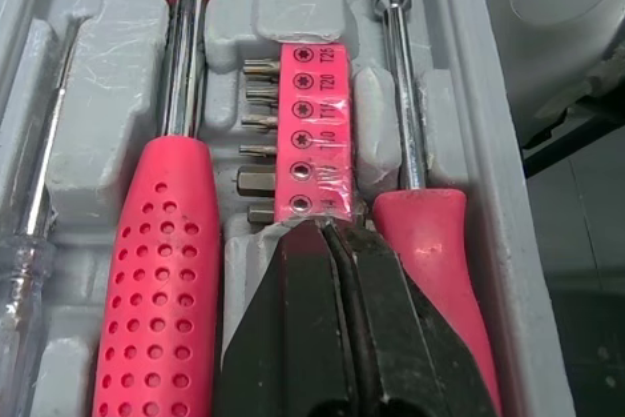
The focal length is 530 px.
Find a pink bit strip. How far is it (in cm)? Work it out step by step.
Pixel: (311, 129)
Edges: (277, 132), (351, 132)
Apparent span = 351 - 277 = 74 px
Physical span ≈ 1.6 cm
Depth = focal length * physical span / apparent span = 530 * 1.6 / 74 = 11.5 cm
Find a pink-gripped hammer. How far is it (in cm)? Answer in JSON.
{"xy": [173, 264], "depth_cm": 9.7}
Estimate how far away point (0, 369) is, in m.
0.10
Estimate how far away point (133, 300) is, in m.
0.10
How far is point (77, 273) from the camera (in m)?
0.11
